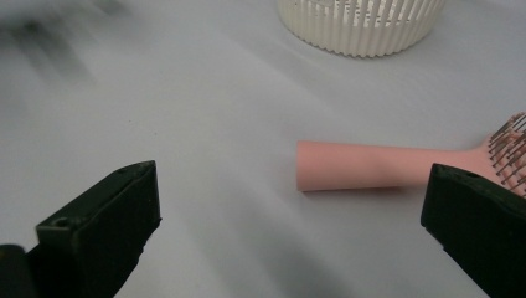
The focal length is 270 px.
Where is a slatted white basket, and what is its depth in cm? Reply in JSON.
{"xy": [364, 27], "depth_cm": 20.2}
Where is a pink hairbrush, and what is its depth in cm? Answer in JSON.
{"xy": [336, 165], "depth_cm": 14.9}
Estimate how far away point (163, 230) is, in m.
0.17
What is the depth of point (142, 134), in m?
0.21
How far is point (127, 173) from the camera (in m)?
0.08
